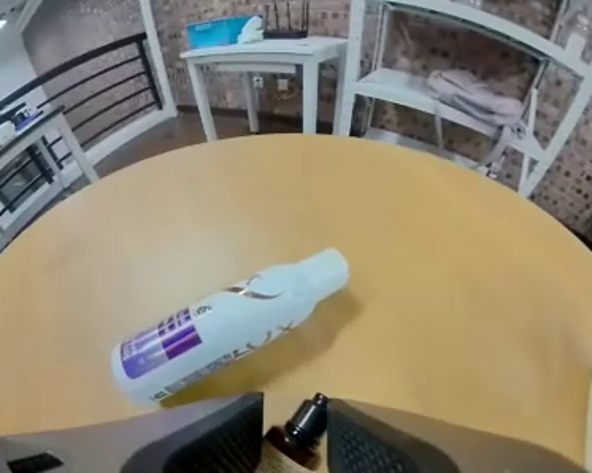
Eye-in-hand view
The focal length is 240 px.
Give me the depth of point 102,375. Use mm.

around 119 mm

Which one is closer to the lens, point 313,465 or point 140,305, in this image?

point 313,465

How far are point 362,275 and point 140,305 from each other? Use mm.

around 167 mm

Work out how far point 137,396 is from the camera's viewpoint. Use mm.

around 89 mm

please estimate depth for point 362,275
Use mm.

around 170 mm

does point 281,213 exceed 300 mm in distance from the camera

no

